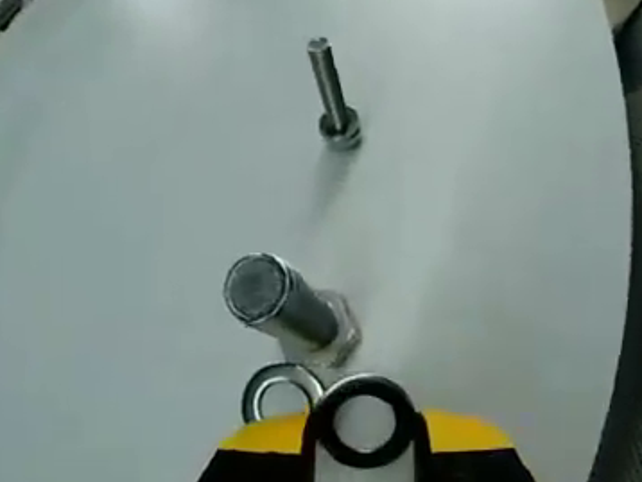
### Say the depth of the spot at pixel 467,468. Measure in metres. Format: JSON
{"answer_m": 0.069}

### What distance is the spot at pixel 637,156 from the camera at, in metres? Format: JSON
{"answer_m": 0.156}

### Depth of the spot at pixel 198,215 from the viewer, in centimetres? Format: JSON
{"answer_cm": 19.1}

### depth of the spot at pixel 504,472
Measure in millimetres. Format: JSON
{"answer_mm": 64}

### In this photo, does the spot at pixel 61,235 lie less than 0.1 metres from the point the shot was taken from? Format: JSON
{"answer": false}

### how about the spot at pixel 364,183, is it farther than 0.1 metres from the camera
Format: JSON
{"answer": true}

